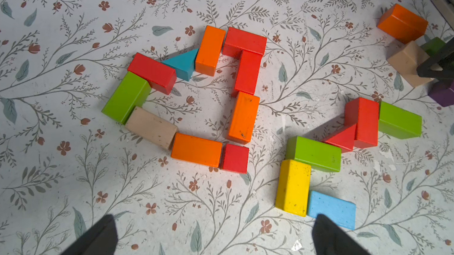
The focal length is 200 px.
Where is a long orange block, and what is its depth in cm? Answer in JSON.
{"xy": [212, 41], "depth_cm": 28.8}
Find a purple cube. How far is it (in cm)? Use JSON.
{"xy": [450, 92], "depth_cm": 30.4}
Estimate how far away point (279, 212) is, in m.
0.26
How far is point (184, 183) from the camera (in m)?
0.26
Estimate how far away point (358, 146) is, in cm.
28.2
